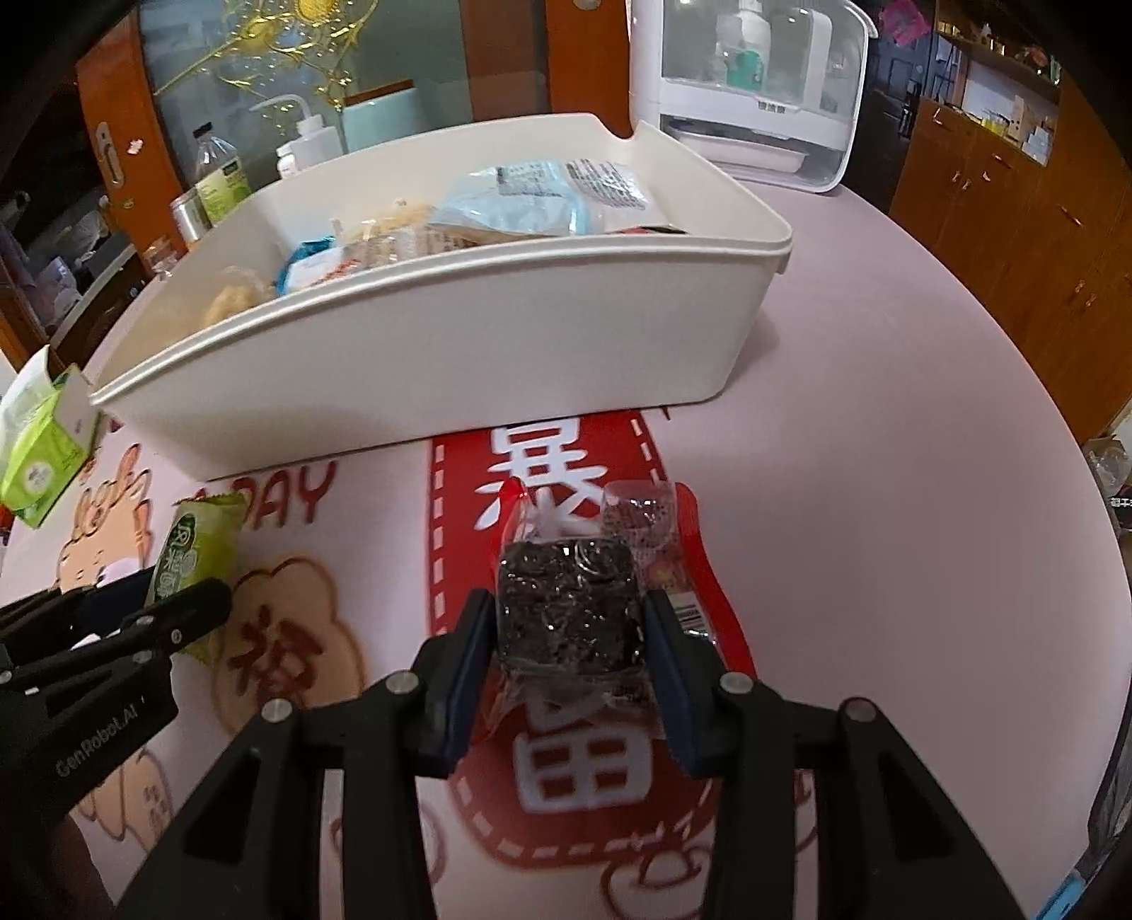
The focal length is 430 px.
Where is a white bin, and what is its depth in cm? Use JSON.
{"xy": [509, 333], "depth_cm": 13.5}
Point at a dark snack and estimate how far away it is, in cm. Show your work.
Position in the image: (567, 595)
Edges: (568, 538), (570, 674)
Apparent span = sqrt((570 - 568)^2 + (674 - 538)^2) = 136 px
Actual span ≈ 3.6 cm
Depth = focal length * actual span / apparent span = 430 * 3.6 / 136 = 11.4 cm
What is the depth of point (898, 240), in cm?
32.4
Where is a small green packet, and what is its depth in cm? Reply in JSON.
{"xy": [198, 550], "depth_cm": 12.4}
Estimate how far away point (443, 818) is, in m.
0.106
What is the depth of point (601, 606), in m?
0.109
